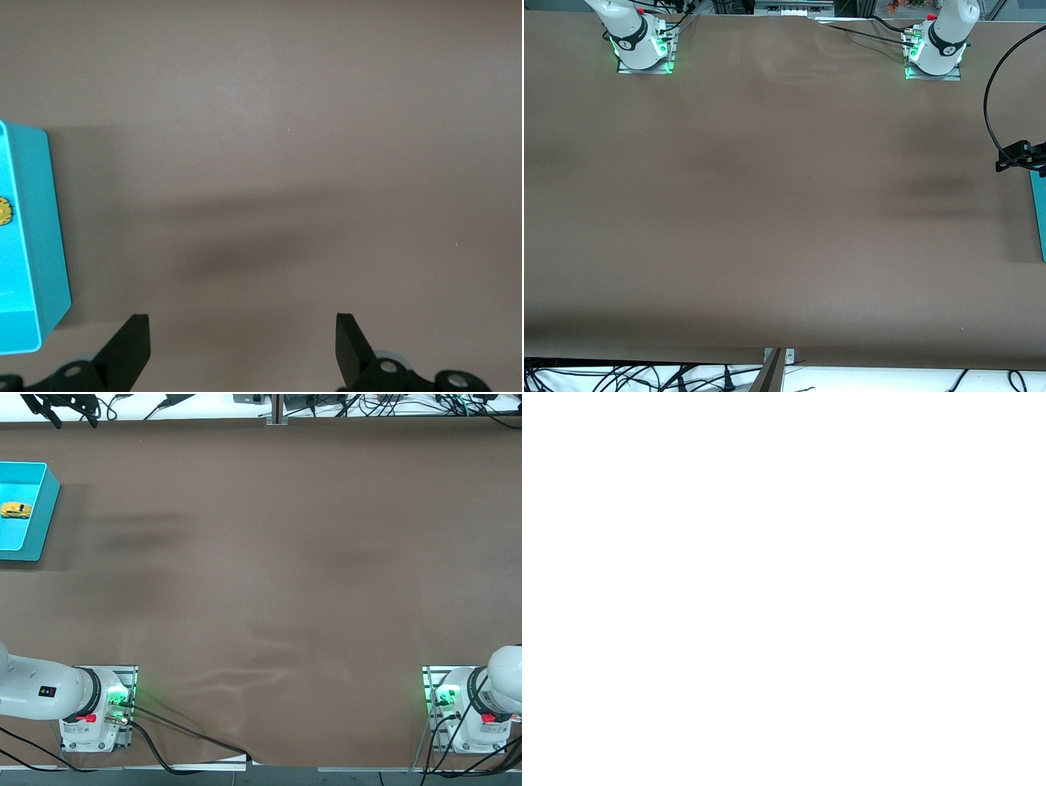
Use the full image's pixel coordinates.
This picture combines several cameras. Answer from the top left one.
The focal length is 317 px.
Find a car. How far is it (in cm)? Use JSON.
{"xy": [4, 211], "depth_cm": 49.7}
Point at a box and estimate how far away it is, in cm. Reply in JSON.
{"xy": [29, 245], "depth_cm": 42.2}
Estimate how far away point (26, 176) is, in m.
0.42
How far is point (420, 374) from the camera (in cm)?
62.8
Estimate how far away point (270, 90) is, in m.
0.50
